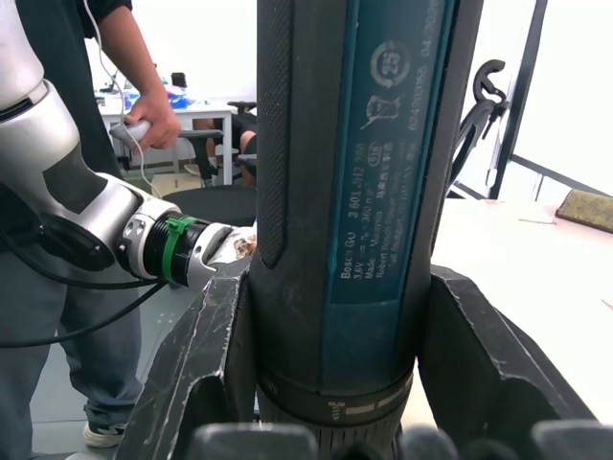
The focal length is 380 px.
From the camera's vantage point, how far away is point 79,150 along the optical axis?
28.8 cm

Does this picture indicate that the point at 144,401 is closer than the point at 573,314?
Yes

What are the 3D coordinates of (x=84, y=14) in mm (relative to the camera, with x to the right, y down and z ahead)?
(-382, -367, 634)

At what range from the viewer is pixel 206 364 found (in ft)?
0.191

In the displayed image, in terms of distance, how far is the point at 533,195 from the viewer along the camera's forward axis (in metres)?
1.246

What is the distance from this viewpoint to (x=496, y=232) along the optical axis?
555mm

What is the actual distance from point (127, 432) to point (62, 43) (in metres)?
0.655

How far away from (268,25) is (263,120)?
0.015 meters

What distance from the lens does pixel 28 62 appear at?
23.9 cm

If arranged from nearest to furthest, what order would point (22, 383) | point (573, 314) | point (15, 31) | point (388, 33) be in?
point (388, 33) → point (15, 31) → point (573, 314) → point (22, 383)

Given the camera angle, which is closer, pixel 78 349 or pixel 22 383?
pixel 22 383

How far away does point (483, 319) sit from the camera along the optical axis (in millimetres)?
65

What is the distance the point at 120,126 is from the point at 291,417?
0.655m

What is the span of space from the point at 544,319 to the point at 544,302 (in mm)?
35

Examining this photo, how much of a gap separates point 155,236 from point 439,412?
0.265m

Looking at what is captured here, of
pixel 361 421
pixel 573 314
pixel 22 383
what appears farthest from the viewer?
pixel 22 383

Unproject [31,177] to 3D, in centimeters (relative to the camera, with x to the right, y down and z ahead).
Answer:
(-19.7, -3.7, 26.5)

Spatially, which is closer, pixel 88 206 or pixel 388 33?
pixel 388 33

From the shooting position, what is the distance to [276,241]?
68mm

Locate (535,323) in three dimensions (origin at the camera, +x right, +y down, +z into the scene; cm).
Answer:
(21.6, 8.9, 35.8)

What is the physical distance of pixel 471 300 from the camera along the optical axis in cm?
7.0

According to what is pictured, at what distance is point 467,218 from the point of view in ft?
1.961
